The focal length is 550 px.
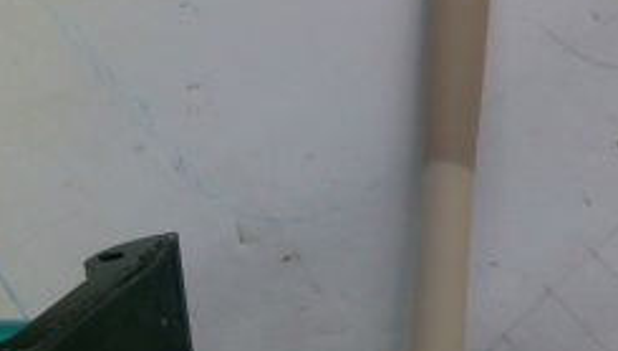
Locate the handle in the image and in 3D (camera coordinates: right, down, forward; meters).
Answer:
(445,215), at (0.039, 0.012, 0.153)

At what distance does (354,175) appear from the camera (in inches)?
6.34

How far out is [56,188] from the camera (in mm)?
159

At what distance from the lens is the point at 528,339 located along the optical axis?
13.4cm

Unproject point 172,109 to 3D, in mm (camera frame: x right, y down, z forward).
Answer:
(-40, -19, 173)

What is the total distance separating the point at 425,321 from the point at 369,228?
0.100 ft

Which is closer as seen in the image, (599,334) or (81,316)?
(81,316)

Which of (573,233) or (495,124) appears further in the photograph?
(495,124)

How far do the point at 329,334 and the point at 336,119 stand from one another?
0.067m

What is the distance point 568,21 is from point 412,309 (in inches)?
5.04

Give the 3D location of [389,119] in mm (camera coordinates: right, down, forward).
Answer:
(26, -17, 172)

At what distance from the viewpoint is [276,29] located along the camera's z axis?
7.52 inches

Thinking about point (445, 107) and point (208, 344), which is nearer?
point (208, 344)

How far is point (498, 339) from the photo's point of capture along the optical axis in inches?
5.30

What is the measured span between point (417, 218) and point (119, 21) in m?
0.117

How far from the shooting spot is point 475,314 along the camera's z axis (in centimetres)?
13.8

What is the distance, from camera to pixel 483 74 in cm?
18.1

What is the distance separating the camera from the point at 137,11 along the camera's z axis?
0.194 meters
